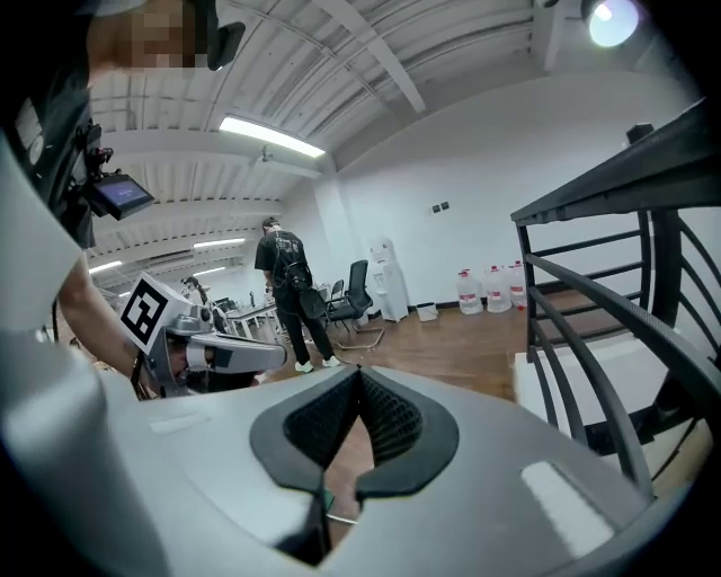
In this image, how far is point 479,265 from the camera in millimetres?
1791

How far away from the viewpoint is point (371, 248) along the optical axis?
227.9cm

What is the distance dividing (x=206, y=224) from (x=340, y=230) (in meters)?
3.177

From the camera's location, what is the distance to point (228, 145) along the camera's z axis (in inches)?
50.76

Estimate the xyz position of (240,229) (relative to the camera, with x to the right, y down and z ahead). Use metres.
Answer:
(-3.165, -1.437, 3.853)

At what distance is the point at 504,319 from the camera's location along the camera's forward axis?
136.1 cm

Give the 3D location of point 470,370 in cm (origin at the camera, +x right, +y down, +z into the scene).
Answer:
(73.5, 58.1, 96.8)

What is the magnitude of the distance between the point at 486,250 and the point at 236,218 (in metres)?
4.727

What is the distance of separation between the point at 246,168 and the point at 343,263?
213.3 cm

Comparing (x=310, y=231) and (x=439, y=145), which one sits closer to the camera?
(x=439, y=145)

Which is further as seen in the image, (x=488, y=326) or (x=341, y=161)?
(x=341, y=161)

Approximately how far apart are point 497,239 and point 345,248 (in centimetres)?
202.8

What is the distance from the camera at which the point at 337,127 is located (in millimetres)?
1855

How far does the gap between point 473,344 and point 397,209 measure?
183.7cm

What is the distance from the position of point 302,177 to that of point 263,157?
1.558 meters

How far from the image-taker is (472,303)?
67.91 inches

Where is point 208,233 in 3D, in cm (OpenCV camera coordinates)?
(-369.3, -121.9, 326.8)

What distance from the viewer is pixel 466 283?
5.718ft

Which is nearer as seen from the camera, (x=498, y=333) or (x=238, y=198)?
(x=498, y=333)

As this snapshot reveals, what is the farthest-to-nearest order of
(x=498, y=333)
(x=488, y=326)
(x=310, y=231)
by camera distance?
(x=310, y=231)
(x=488, y=326)
(x=498, y=333)

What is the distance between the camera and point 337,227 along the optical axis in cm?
256.1

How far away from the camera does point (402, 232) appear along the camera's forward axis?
2226 millimetres

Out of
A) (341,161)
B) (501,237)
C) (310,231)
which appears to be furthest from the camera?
(310,231)
